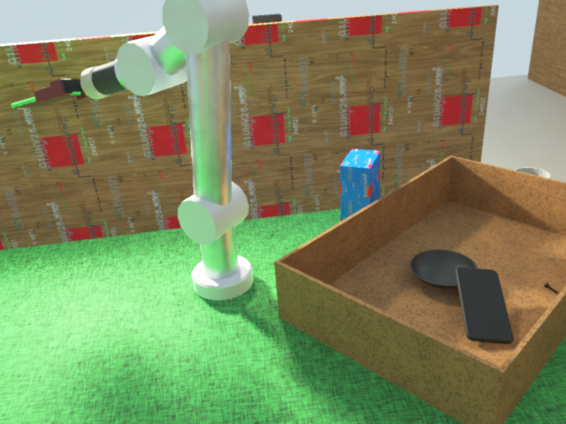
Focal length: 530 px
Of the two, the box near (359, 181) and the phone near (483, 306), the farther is the box.
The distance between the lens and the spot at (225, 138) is 89 cm.
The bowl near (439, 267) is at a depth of 105 cm.
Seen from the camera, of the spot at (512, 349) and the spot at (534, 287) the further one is the spot at (534, 287).
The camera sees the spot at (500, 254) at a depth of 109 cm.
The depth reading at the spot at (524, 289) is 98 cm.
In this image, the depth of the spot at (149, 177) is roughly 155 cm.
